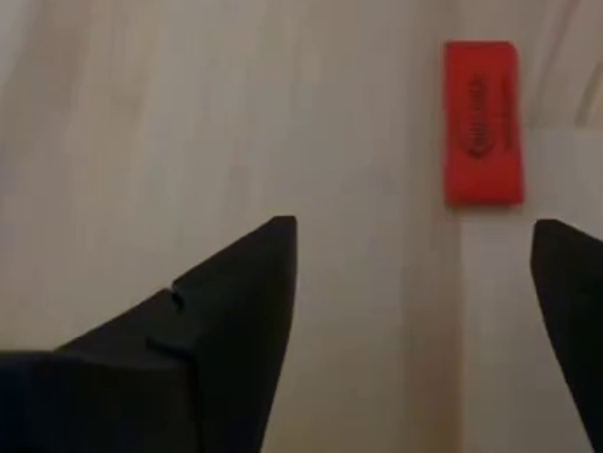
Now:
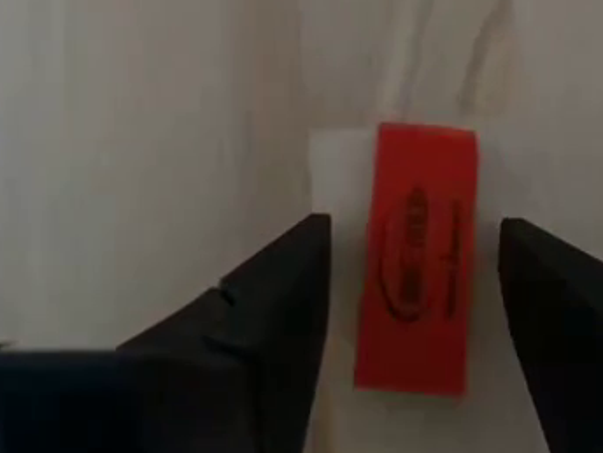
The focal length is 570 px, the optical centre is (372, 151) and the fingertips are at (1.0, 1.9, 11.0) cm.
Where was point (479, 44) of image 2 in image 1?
[593, 79]
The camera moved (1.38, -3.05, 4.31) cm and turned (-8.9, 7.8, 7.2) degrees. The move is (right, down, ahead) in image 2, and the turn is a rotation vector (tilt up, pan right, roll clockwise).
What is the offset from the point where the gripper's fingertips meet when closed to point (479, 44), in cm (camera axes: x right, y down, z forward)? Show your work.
Match in image 1: (593, 79)
Lens distortion: small
Corrected for the turn = (593, 79) rotated by (8.9, -7.8, -7.2) degrees = (498, -31)
Disparity in y = -31 - 44 = -75 px
Pixels from centre = -31 - 151 = -182 px
Depth = (focal length · move down - pixels from centre · move ahead) / disparity = (570 · (-3.05) - (-182) · 4.31) / (-75) = (-1738.5 - (-784.42)) / (-75) = -954.08 / (-75) = 12.7 cm
Right of the camera = (x - centre x) · depth / focal length = (479 - 372) · 12.7 / 570 = 2.4 cm
Down from the camera = (y - centre y) · depth / focal length = (44 - 151) · 12.7 / 570 = -2.4 cm
Offset = (right, down, depth) - fingertips = (2.4, -2.4, 12.7) - (1.0, 1.9, 11.0) = (1.4, -4.3, 1.7) cm
Between the fingers? no
